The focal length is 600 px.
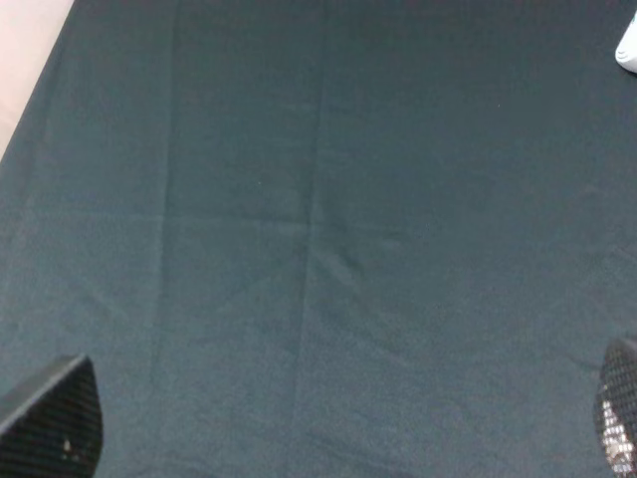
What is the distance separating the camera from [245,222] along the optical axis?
1.393 ft

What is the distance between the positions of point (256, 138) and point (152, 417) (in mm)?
218

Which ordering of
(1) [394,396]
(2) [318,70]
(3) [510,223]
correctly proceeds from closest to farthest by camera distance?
(1) [394,396]
(3) [510,223]
(2) [318,70]

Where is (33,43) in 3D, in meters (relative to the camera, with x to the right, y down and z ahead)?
(-0.247, -0.167, 0.531)

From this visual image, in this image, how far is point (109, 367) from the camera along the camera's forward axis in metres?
0.37

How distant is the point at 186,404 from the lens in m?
0.36

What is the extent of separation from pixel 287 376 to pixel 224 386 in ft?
0.12

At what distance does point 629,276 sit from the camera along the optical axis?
0.41m

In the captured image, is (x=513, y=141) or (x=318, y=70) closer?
(x=513, y=141)

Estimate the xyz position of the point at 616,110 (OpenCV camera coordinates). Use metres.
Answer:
(0.238, -0.100, 0.488)

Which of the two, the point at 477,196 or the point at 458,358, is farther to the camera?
the point at 477,196

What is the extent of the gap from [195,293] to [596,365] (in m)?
0.25

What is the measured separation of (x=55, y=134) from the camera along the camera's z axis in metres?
0.46

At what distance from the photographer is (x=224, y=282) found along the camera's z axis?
1.310 ft

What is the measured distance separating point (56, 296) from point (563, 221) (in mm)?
347

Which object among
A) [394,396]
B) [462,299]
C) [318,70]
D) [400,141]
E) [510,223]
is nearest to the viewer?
[394,396]

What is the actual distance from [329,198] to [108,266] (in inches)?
6.23

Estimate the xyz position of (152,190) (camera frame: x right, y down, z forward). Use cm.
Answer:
(-11.9, -3.2, 43.8)

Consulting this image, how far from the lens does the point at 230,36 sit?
52.8 centimetres

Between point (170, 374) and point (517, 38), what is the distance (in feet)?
1.32

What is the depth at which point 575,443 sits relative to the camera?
1.141 ft

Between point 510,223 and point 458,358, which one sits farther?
point 510,223

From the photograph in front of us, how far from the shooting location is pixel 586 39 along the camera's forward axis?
1.748 ft
